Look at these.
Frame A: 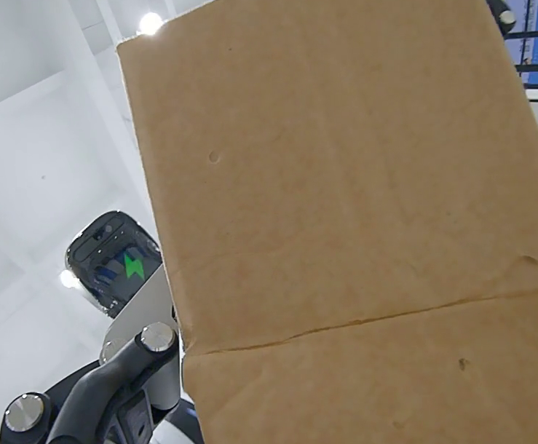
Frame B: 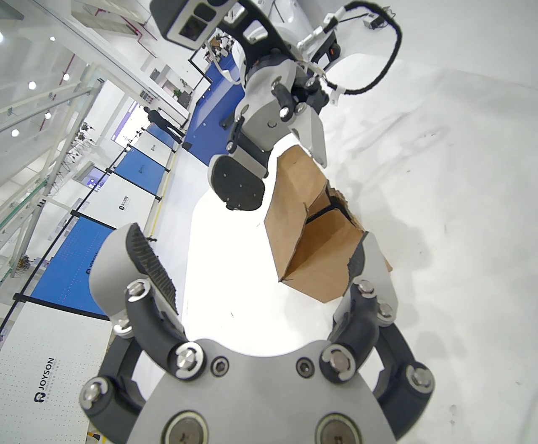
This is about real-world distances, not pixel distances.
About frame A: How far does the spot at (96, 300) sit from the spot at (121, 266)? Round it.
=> 3in
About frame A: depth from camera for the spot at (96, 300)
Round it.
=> 21in
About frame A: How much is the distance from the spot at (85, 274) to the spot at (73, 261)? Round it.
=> 1in
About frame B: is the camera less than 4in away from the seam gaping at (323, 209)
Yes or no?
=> no
